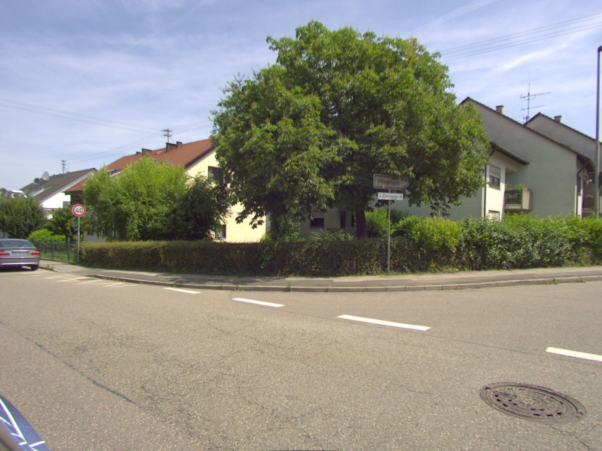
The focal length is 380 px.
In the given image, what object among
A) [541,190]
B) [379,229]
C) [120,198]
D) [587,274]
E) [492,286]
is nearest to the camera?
[492,286]

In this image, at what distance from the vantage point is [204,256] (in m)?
13.2

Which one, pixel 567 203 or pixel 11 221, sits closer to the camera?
pixel 567 203

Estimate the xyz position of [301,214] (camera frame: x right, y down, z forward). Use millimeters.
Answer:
(1, -371, 12310)

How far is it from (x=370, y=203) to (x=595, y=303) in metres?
6.61

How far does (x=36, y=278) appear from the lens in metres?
14.2

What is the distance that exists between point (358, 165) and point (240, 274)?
19.4ft

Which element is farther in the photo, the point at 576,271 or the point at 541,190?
the point at 541,190

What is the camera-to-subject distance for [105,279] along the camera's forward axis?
13.3m

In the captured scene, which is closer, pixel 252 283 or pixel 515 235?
pixel 252 283

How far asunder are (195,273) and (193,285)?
243 cm

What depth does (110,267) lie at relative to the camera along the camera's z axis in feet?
54.6

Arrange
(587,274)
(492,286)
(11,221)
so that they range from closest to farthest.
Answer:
(492,286) → (587,274) → (11,221)

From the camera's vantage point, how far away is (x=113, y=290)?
10521 millimetres

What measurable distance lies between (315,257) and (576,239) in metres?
9.73

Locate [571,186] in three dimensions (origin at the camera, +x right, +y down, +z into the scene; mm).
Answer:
(18108, -2560, 24986)

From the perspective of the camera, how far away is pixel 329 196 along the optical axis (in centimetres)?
1121

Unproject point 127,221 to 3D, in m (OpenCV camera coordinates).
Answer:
(-13.14, -0.30, 28.53)

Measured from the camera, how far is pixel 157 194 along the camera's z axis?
26.1 m

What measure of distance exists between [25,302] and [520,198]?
85.7 ft

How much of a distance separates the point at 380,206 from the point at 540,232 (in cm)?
585

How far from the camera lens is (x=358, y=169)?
12122mm

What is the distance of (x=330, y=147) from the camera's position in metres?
12.2
